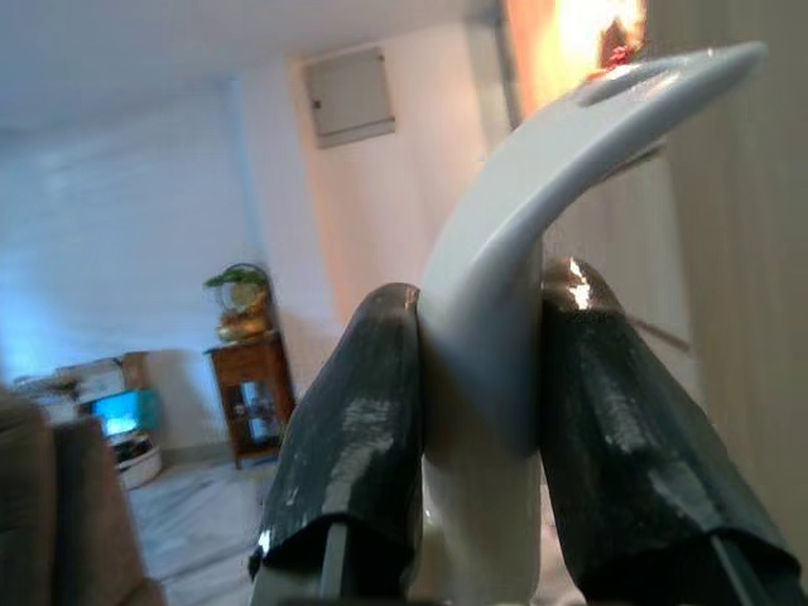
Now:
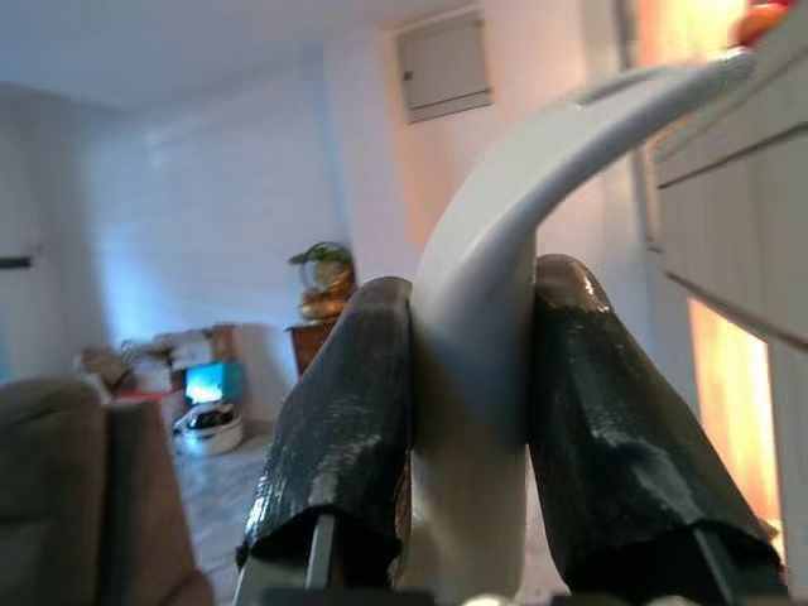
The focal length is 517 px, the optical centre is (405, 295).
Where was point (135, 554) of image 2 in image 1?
[89, 563]
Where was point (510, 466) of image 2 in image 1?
on the gripper
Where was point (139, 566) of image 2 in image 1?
[93, 574]
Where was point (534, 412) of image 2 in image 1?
on the gripper
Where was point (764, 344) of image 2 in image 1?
hidden
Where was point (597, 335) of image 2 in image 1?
on the gripper
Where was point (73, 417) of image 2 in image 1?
[23, 435]
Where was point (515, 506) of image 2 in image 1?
on the gripper
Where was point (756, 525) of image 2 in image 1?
on the gripper
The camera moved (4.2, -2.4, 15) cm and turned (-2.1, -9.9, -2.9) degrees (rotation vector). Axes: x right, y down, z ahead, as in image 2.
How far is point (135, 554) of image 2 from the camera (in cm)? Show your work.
Same point in image 1: (89, 563)
Lens distortion: small
With the camera's turn undone = (89, 563) rotated by (2.1, 9.9, 2.9) degrees = (194, 506)
Shift in x = 194 - 135 = 59 px
Pixels from centre = 194 - 405 = -211 px
Depth = (focal length * move right - pixels from centre * move ahead) / shift = (517 * 4.2 - (-211) * 15) / 59 = (2171.4 - (-3165)) / 59 = 5336.4 / 59 = 90.4 cm
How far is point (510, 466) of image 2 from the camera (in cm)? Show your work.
Same point in image 1: it moves with the camera, so can't triangulate
Depth by eye ≈ 8.5 cm
